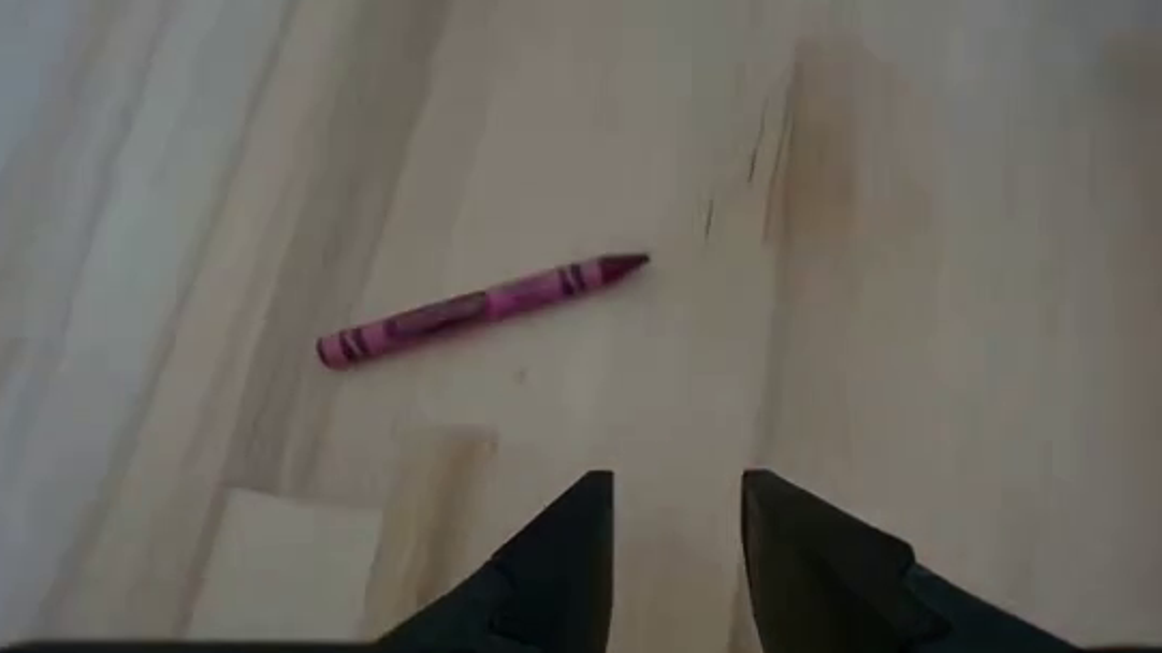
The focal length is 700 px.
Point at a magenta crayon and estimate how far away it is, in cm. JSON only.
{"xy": [559, 284], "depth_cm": 19.4}
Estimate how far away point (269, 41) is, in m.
0.217
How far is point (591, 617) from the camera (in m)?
0.079
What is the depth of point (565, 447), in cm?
18.6
